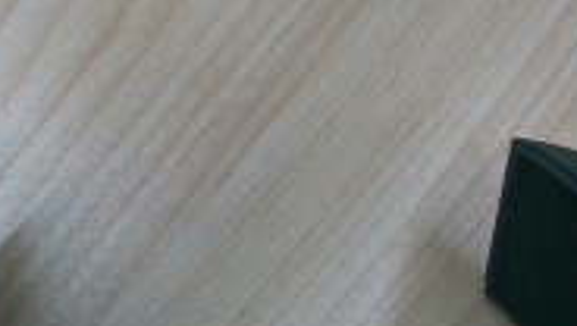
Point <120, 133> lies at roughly 0.111 meters from the camera.
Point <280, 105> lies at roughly 0.118 meters from the camera.
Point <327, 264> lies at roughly 0.106 meters from the camera.
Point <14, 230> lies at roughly 0.101 meters from the camera.
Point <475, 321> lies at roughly 0.105 meters from the camera.
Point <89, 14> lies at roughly 0.122 meters from the camera.
